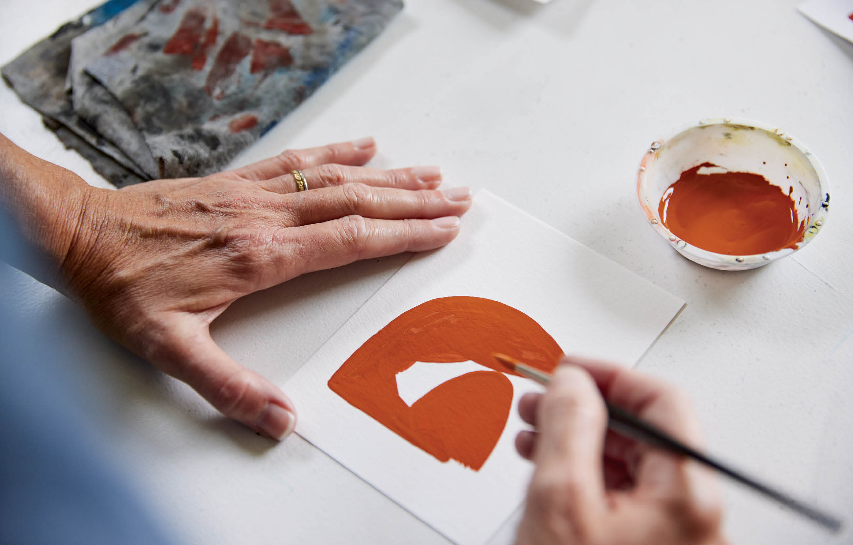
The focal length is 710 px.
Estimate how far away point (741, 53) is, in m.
0.452
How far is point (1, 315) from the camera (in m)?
0.379
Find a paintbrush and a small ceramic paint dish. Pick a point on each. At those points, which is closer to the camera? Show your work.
Paintbrush: at (682, 448), depth ≈ 24.6 cm
Small ceramic paint dish: at (735, 159), depth ≈ 38.2 cm
Comparison: 24.6 < 38.2
Closer to the camera: paintbrush
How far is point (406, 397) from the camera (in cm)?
34.5
